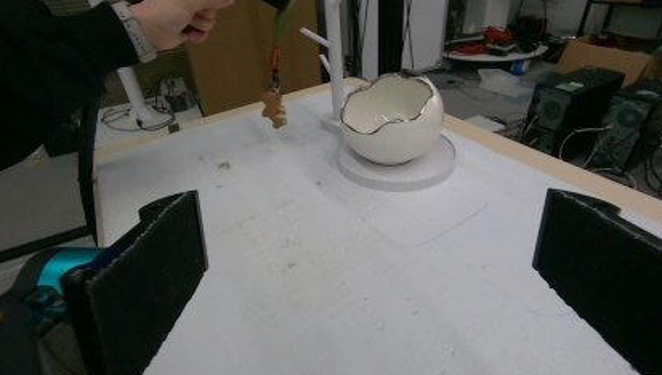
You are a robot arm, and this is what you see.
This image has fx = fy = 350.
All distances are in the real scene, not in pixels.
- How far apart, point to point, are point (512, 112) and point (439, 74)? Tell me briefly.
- Straight-line distance, point (512, 112) to point (439, 74): 0.84m.
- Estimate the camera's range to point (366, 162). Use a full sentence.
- Along the camera's viewing axis, point (366, 162) is 0.47m out.
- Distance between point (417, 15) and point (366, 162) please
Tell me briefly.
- Straight-line distance, point (417, 15) to point (366, 162): 2.36m.
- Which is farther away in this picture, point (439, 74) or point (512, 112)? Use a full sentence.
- Depth comparison of point (439, 74) and point (512, 112): the farther is point (439, 74).
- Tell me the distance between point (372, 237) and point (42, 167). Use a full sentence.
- The distance separating point (372, 237) and point (42, 167) is roughly 2.41m.
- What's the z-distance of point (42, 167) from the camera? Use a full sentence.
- Point (42, 167) sits 2.03m from the camera.
